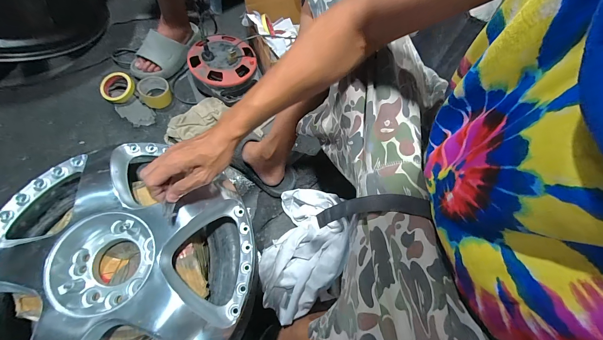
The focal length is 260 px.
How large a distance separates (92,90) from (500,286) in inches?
42.40

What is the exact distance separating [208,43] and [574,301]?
3.017 ft

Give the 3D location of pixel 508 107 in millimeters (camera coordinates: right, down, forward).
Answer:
(167, -50, 210)

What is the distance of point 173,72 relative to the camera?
33.50 inches

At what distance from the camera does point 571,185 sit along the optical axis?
14.5 cm

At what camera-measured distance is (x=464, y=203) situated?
214mm

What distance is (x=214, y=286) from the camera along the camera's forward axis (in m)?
0.485

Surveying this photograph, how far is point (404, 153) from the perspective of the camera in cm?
33.7

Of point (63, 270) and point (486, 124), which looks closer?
point (486, 124)

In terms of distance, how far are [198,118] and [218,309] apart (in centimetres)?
54.2

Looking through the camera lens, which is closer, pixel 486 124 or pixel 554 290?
pixel 554 290

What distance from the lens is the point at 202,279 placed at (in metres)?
0.454

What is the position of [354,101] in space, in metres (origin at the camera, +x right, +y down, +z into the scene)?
(0.083, -0.108, 0.406)

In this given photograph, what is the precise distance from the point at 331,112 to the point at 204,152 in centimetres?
23.0

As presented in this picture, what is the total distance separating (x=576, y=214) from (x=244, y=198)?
25.65 inches

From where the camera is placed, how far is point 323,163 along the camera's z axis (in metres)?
0.754

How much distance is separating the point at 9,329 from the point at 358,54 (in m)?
0.740

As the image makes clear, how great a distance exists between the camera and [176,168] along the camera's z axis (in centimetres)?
36.1

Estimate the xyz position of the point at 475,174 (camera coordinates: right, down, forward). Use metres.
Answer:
(0.137, 0.003, 0.204)

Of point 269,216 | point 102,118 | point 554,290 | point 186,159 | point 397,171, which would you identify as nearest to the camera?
point 554,290

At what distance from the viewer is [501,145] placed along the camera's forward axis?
0.187m

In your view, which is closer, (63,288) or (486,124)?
(486,124)

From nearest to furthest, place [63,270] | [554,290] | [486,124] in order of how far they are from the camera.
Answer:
[554,290], [486,124], [63,270]
